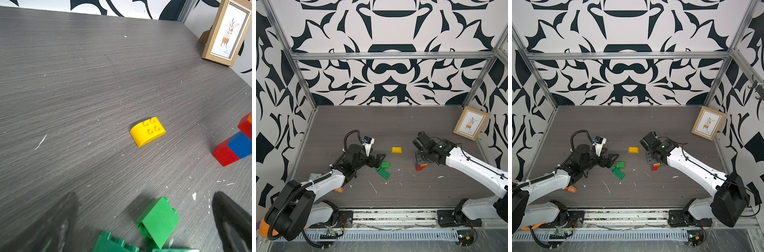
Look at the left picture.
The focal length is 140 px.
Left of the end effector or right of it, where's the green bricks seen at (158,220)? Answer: right
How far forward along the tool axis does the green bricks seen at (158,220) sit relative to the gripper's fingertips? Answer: around 0.034 meters
